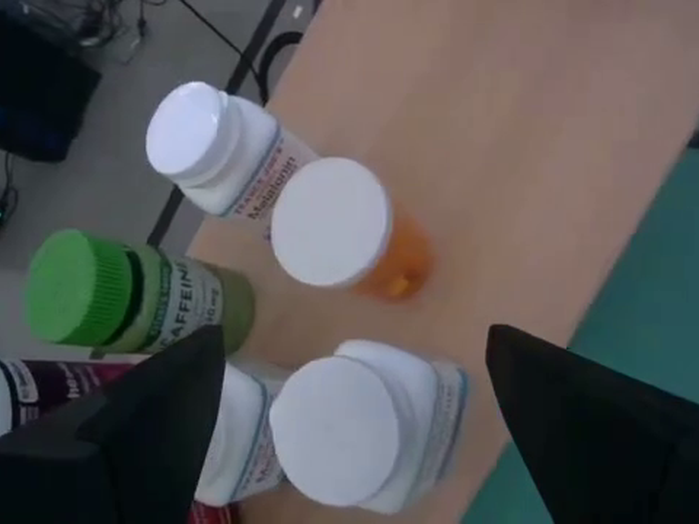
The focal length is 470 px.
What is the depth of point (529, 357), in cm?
8.8
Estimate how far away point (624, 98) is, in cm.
18.2
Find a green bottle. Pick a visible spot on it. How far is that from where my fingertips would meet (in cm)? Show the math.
Where the fingertips would meet: at (358, 348), depth: about 11.0 cm
Green bottle: at (121, 299), depth: about 17.5 cm
Ahead = object depth - fingertip depth = 17.5 - 11.0 = 6.5 cm
Right of the fingertips: about -8.2 cm
Down from the fingertips: about -0.7 cm
Distance = sqrt(ahead^2 + right^2 + down^2) = sqrt(6.5^2 + (-8.2)^2 + (-0.7)^2) = 10.5 cm
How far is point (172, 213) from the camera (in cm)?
169.5
